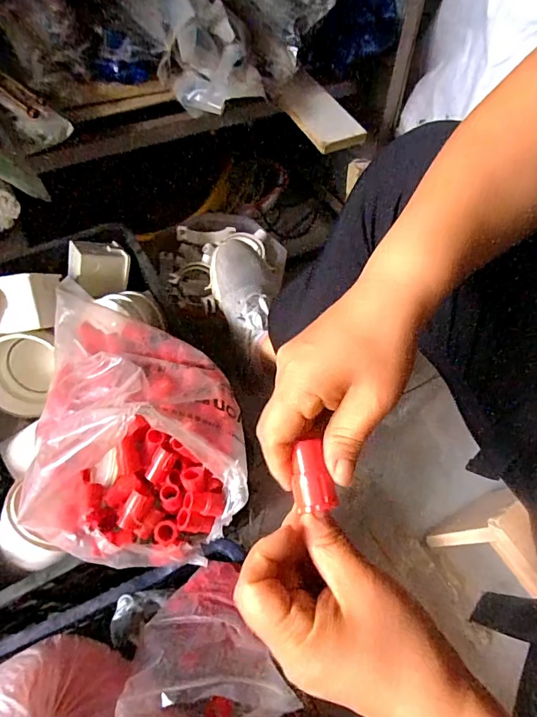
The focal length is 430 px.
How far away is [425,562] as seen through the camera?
2.282ft

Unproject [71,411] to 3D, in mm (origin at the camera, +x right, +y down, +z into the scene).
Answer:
(-223, 61, 491)

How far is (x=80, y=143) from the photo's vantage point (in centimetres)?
69.9

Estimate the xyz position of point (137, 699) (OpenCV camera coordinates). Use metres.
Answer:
(-0.107, 0.282, 0.348)

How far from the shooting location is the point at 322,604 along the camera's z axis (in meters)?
0.206

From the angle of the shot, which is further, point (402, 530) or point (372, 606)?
point (402, 530)

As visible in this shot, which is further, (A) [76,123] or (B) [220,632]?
(A) [76,123]

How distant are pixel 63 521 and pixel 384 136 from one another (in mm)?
902

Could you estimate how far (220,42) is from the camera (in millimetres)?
602

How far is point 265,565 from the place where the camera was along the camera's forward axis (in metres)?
0.209

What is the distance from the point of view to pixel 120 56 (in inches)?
24.15

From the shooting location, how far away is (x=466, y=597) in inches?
26.38

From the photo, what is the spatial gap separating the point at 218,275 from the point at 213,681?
1.654 ft

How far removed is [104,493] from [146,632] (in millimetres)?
145

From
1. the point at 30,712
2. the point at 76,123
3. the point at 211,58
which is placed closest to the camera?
the point at 30,712

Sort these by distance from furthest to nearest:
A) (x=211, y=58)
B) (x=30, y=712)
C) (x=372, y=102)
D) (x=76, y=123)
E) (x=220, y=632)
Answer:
(x=372, y=102) > (x=76, y=123) > (x=211, y=58) > (x=220, y=632) > (x=30, y=712)

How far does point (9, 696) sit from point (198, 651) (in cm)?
15.2

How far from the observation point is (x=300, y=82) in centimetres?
68.5

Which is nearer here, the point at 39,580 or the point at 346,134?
the point at 39,580

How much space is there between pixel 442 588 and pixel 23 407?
702 mm

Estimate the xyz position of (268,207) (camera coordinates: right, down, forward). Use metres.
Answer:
(0.001, -0.370, 1.075)

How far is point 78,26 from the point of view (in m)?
0.585

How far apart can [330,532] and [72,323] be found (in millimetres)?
446
